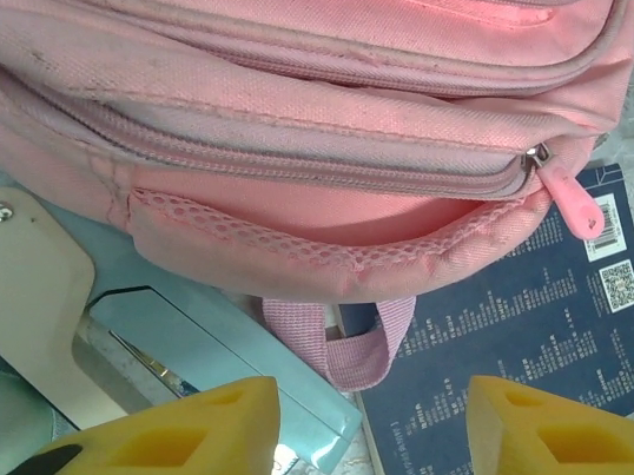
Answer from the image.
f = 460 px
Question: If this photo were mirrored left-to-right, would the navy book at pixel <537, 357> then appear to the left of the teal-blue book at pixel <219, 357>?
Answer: Yes

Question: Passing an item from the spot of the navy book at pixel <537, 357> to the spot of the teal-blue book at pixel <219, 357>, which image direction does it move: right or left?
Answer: Left

